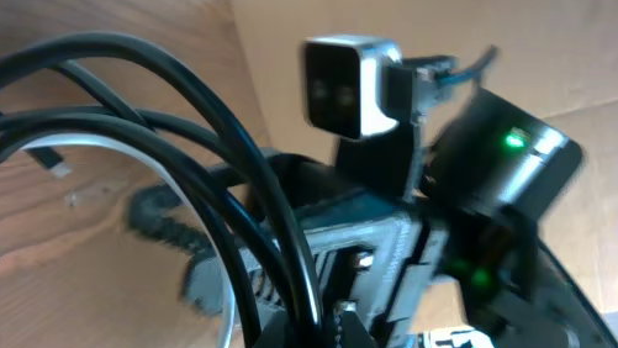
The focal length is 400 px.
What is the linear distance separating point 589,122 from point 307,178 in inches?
29.84

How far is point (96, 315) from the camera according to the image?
0.370 m

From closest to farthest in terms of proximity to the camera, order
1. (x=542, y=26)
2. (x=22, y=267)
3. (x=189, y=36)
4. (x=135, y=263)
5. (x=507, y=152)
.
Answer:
(x=507, y=152) → (x=22, y=267) → (x=135, y=263) → (x=189, y=36) → (x=542, y=26)

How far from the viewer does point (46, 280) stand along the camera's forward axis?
333 millimetres

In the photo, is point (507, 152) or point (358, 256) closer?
point (358, 256)

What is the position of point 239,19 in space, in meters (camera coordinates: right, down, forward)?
(-0.144, -0.323, 0.855)

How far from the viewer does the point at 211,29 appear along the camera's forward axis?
2.428 ft

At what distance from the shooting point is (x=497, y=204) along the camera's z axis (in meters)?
0.216

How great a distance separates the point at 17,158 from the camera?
0.337 m

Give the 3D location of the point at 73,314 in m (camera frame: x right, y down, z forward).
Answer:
(-0.207, 0.123, 0.347)

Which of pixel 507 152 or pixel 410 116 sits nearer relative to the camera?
pixel 410 116

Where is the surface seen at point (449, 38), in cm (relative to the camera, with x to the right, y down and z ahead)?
(26.8, -25.6, 76.6)

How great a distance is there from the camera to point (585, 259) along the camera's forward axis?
0.784 m

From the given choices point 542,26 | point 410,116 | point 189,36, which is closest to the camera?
point 410,116

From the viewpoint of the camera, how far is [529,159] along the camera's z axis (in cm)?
20.7

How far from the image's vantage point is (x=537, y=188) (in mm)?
214

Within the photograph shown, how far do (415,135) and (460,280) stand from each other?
0.117 metres

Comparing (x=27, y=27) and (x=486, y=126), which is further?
(x=27, y=27)

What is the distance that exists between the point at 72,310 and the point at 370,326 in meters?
0.305

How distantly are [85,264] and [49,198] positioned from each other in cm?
6.9

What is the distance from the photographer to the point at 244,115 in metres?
0.796

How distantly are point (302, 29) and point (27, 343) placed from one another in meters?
0.703
